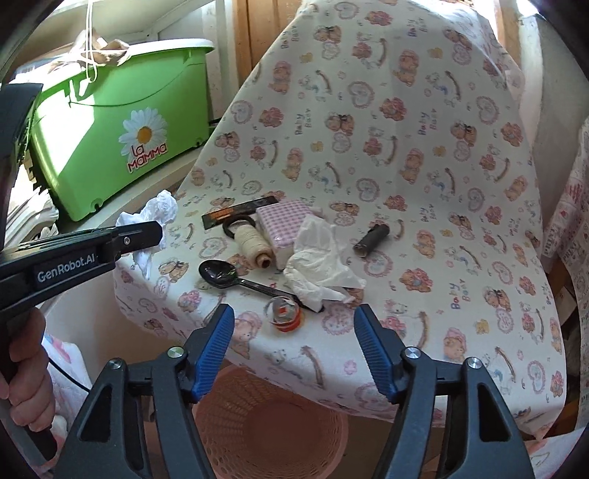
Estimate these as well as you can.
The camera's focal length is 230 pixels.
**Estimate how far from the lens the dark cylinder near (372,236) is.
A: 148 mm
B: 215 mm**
B

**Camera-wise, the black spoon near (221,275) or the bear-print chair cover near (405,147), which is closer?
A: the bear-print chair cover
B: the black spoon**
B

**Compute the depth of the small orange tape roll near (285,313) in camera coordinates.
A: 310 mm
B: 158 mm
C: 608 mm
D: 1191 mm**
B

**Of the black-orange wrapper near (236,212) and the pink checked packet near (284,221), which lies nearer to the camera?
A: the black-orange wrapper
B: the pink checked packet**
B

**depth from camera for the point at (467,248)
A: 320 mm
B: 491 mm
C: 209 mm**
C

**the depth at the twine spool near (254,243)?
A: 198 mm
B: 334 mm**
A

